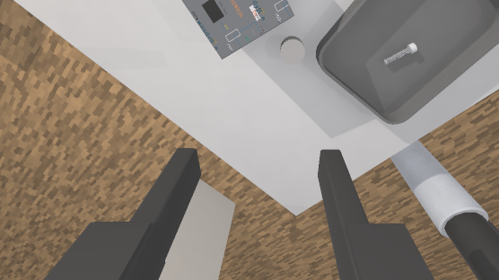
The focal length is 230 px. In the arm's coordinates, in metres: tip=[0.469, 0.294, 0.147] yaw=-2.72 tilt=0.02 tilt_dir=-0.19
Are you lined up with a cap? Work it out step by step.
Cap: at (292, 50)
Spot straight below the gripper: (273, 64)
Gap right in the image ≈ 0.024 m
Gap up in the image ≈ 0.024 m
Image right, in the arm's axes = (cos(yaw), sin(yaw)) = (cos(-2.72), sin(-2.72)) = (-0.912, -0.409)
Image up, in the arm's axes = (-sin(yaw), cos(yaw)) = (0.409, -0.912)
Move = gap right × image right + gap up × image up = 0.024 × (-0.912, -0.409) + 0.024 × (0.409, -0.912) = (-0.012, -0.032) m
Goal = tip + move = (0.469, 0.294) + (-0.012, -0.032) = (0.457, 0.262) m
Length of the move = √((-0.012)² + (-0.032)²) = 0.034 m
Lined up (within 0.02 m)? 0.034 ≥ 0.02, so no
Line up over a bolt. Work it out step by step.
Bolt: at (408, 49)
Spot straight below the gripper: (273, 64)
Gap right in the image ≈ 0.178 m
Gap up in the image ≈ 0.025 m
Image right, in the arm's axes = (cos(yaw), sin(yaw)) = (cos(-2.72), sin(-2.72)) = (-0.912, -0.409)
Image up, in the arm's axes = (-sin(yaw), cos(yaw)) = (0.409, -0.912)
Move = gap right × image right + gap up × image up = 0.178 × (-0.912, -0.409) + 0.025 × (0.409, -0.912) = (-0.152, -0.096) m
Goal = tip + move = (0.469, 0.294) + (-0.152, -0.096) = (0.317, 0.198) m
Length of the move = √((-0.152)² + (-0.096)²) = 0.180 m
Lined up already (within 0.02 m)? 0.180 ≥ 0.02, so no
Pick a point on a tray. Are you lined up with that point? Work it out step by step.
Tray: at (423, 13)
Spot straight below the gripper: (273, 64)
Gap right in the image ≈ 0.189 m
Gap up in the image ≈ 0.069 m
Image right, in the arm's axes = (cos(yaw), sin(yaw)) = (cos(-2.72), sin(-2.72)) = (-0.912, -0.409)
Image up, in the arm's axes = (-sin(yaw), cos(yaw)) = (0.409, -0.912)
Move = gap right × image right + gap up × image up = 0.189 × (-0.912, -0.409) + 0.069 × (0.409, -0.912) = (-0.144, -0.140) m
Goal = tip + move = (0.469, 0.294) + (-0.144, -0.140) = (0.325, 0.154) m
Length of the move = √((-0.144)² + (-0.140)²) = 0.201 m
Lined up (within 0.02 m)? 0.201 ≥ 0.02, so no
